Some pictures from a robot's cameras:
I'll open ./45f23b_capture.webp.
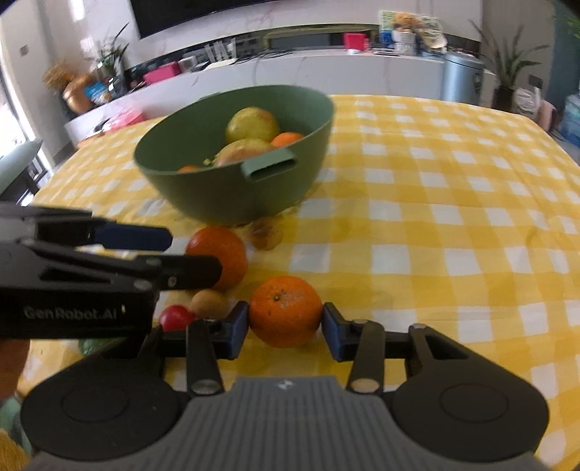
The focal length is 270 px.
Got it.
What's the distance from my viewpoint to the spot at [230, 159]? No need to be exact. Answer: 0.23 m
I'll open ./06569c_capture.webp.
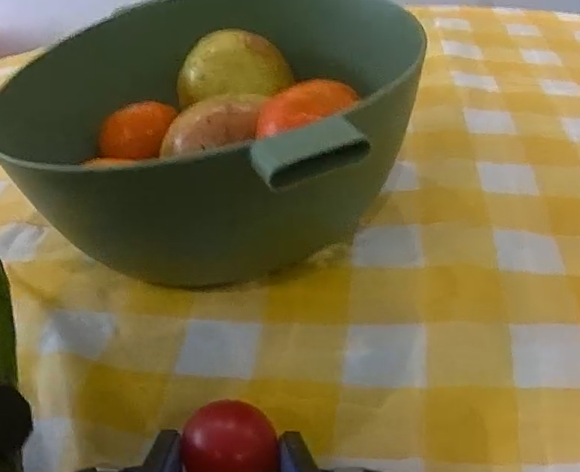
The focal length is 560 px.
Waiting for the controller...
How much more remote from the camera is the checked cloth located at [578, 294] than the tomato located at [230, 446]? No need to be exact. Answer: 0.08 m
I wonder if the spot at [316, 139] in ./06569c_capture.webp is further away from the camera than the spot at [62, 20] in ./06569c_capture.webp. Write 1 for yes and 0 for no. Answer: 0
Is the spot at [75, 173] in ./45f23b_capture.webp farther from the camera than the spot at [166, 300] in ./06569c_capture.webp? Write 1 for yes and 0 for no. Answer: 1
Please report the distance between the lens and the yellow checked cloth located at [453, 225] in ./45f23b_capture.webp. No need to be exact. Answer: 0.21 m
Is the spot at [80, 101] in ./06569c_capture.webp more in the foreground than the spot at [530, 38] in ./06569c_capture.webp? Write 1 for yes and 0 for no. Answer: 1
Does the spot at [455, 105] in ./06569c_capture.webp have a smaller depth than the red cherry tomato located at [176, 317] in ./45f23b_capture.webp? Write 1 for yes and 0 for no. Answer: 0
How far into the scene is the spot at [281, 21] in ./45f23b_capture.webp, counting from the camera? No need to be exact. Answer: 1.32 m
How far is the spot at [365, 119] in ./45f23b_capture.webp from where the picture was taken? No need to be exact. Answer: 0.37 m
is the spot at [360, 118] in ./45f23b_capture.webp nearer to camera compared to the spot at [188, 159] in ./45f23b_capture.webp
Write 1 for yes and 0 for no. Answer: 0
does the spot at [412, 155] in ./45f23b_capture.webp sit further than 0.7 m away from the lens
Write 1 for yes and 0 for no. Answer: 0
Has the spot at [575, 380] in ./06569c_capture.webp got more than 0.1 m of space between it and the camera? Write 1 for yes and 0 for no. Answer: 1
